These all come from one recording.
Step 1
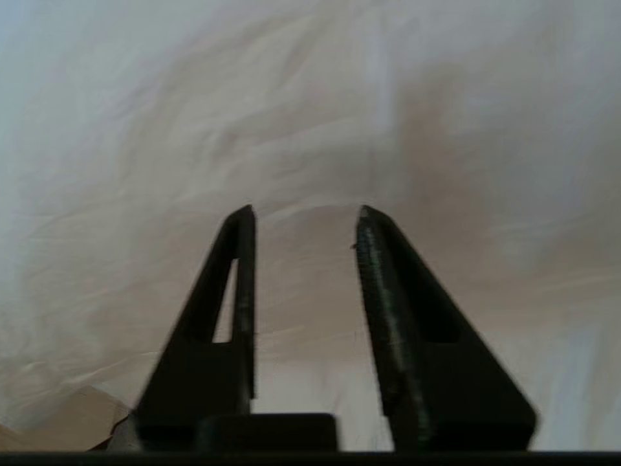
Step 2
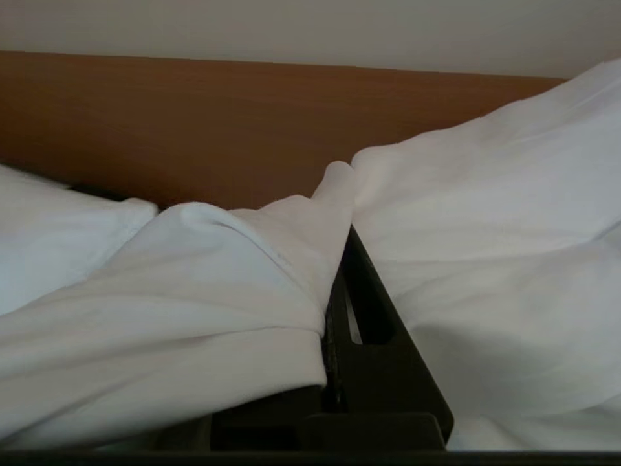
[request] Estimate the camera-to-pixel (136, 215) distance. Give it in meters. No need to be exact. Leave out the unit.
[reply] 0.65
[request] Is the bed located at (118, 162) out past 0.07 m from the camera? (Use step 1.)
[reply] yes
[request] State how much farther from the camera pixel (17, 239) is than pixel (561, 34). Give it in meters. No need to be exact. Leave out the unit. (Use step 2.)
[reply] 0.15
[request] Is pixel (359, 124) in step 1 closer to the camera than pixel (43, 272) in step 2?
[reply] yes
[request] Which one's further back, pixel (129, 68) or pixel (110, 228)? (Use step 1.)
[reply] pixel (110, 228)
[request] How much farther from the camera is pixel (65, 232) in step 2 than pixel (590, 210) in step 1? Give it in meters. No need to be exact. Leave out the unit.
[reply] 0.45
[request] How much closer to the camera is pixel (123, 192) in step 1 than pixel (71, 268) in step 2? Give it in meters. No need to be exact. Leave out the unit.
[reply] 0.40
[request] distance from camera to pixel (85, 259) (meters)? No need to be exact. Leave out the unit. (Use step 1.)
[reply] 0.20
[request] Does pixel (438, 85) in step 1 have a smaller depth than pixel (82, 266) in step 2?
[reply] yes
